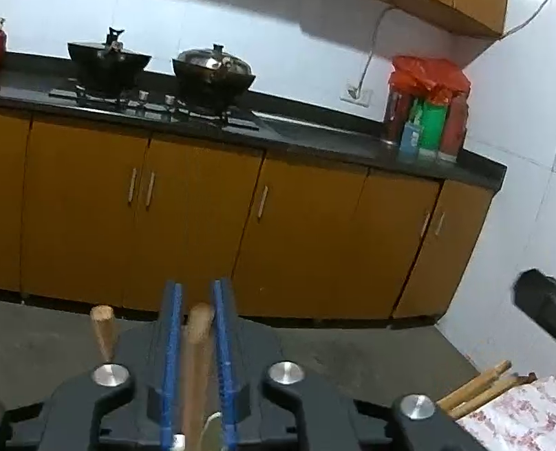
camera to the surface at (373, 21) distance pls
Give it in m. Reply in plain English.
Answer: Along the camera's viewing axis, the surface at (373, 21) is 1.922 metres out.
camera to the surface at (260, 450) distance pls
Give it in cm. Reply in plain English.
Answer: The estimated depth of the surface at (260, 450) from the camera is 6.6 centimetres.
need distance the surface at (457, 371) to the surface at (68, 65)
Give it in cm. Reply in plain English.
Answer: A straight line from the surface at (457, 371) to the surface at (68, 65) would be 219.2 centimetres long.
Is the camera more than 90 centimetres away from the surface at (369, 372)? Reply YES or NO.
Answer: YES
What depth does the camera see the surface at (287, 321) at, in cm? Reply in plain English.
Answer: The camera sees the surface at (287, 321) at a depth of 177.3 centimetres.
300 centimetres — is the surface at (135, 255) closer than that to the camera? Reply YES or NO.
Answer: YES
